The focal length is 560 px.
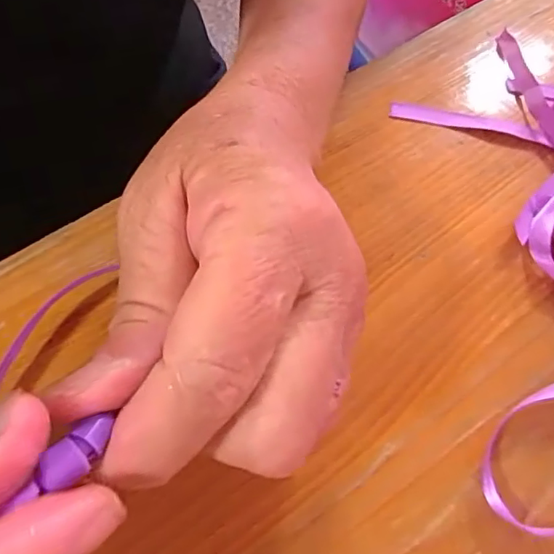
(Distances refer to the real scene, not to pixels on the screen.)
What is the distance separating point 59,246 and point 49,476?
0.130m

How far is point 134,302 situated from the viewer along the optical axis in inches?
5.47

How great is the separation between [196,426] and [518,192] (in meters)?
0.191

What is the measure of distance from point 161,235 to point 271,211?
32mm

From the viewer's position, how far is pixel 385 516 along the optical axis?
0.192m

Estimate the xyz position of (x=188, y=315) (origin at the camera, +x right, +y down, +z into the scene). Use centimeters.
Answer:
(-1.8, 0.6, 12.1)

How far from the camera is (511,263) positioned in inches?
9.14

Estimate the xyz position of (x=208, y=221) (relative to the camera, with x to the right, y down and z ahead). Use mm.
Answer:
(-16, -15, 131)

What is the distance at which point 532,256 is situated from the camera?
229 millimetres

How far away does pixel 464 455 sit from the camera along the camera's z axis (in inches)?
7.92

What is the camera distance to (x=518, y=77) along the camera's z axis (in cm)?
27.0

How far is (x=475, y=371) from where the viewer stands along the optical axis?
21.3cm

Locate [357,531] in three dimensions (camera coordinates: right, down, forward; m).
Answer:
(0.026, 0.077, 0.191)

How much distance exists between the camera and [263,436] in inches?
5.00

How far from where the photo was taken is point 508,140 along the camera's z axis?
0.258 meters

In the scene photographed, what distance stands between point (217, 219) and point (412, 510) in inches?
4.79
